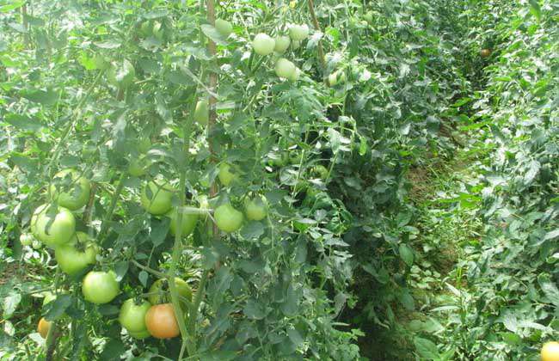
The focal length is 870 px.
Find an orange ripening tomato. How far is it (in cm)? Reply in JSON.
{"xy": [162, 321], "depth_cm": 147.3}
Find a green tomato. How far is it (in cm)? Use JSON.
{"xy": [52, 225], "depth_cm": 141.8}
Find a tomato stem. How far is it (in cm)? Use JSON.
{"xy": [177, 240], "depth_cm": 147.3}
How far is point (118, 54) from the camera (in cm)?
140.8
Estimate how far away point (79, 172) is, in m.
1.45
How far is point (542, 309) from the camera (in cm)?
188.9
